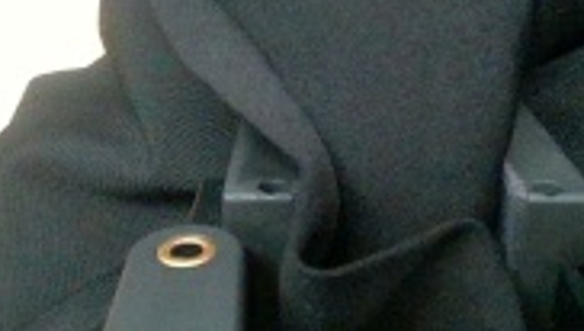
What's the distance from my viewpoint to the point at (393,242)? Reply in plain English.
The camera is separated from the point at (393,242) by 3.1 inches.
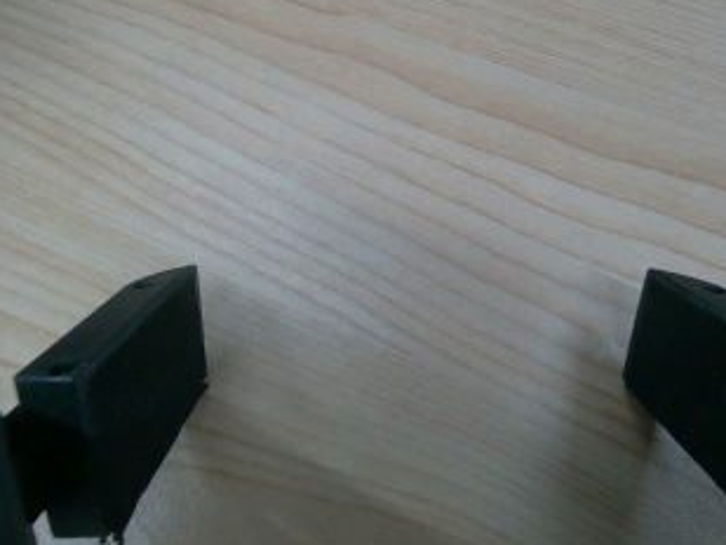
What's the distance from my viewpoint to the point at (290,334)? Reply in plain English.
The camera is separated from the point at (290,334) by 4.1 inches.
